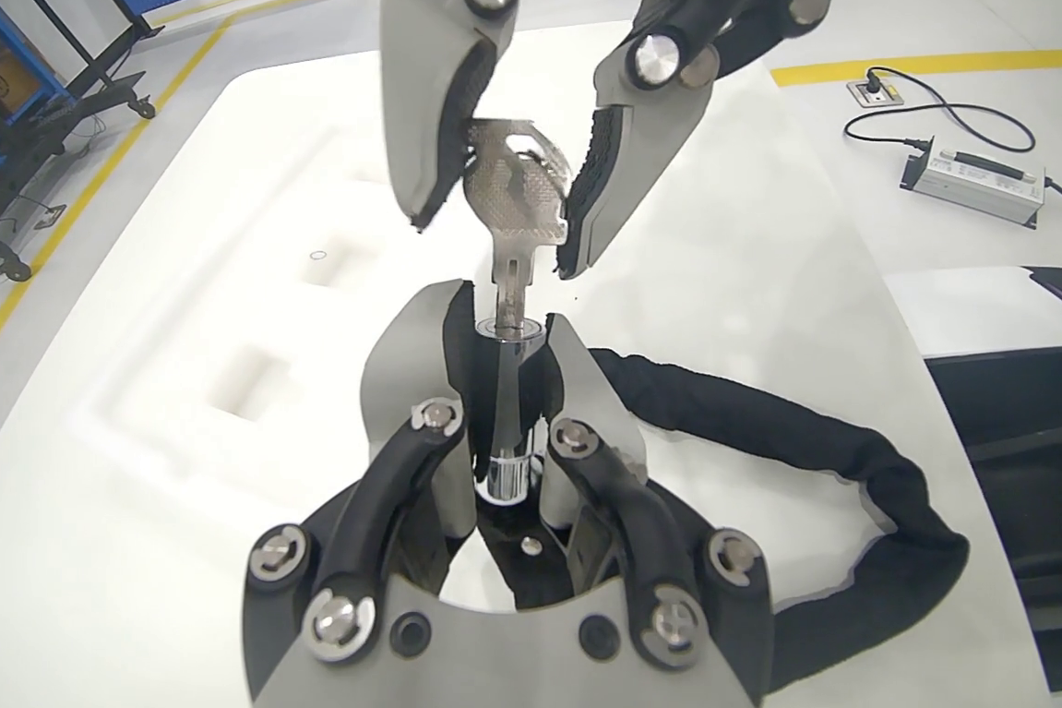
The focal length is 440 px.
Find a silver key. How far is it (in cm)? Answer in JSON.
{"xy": [516, 179], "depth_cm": 9.5}
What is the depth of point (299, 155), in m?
0.349
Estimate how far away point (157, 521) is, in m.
0.238
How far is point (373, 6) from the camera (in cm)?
223.5
